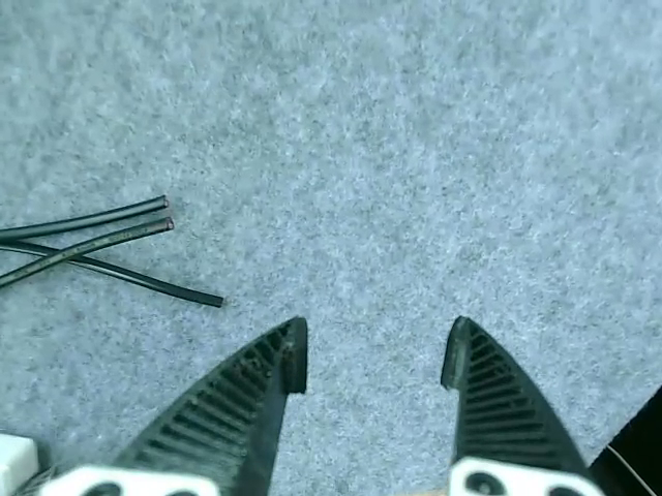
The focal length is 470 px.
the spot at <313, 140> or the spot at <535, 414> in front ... The spot at <535, 414>.
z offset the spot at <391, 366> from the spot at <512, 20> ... 41 millimetres.
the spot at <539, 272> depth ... 209 millimetres.
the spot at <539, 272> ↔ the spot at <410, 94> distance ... 97 millimetres.
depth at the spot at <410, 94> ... 192 millimetres.
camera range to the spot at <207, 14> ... 187 millimetres.
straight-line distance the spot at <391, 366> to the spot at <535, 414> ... 138 millimetres.
